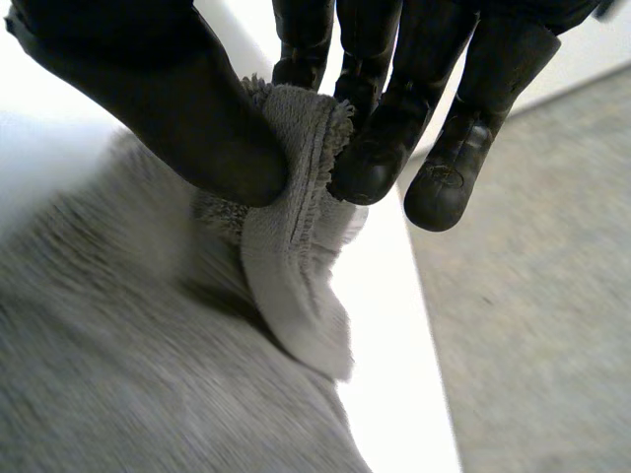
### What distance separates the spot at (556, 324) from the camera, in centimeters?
55 centimeters

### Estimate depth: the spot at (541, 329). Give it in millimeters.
558 millimeters

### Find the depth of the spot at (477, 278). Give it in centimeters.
64 centimeters

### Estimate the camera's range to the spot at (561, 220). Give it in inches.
24 inches

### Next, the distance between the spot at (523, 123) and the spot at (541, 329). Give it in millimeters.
409 millimeters

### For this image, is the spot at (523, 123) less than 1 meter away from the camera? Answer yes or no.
Yes

